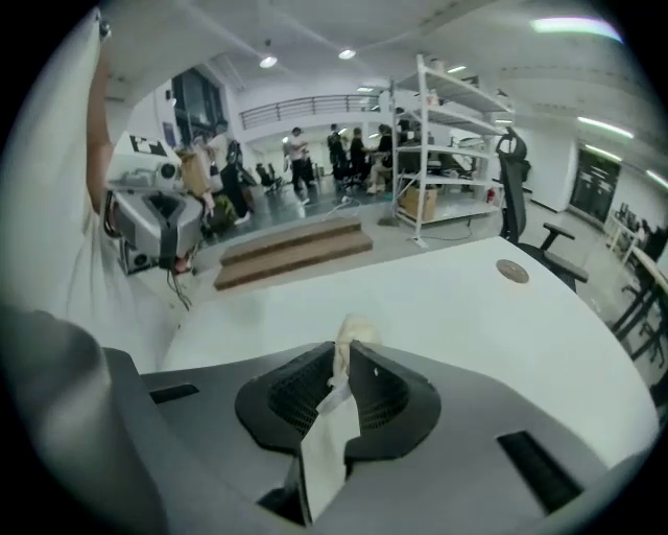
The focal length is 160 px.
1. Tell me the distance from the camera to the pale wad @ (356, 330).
approx. 0.12 meters
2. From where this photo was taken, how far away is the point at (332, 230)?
approx. 1.82 meters
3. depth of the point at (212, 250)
approx. 1.99 meters
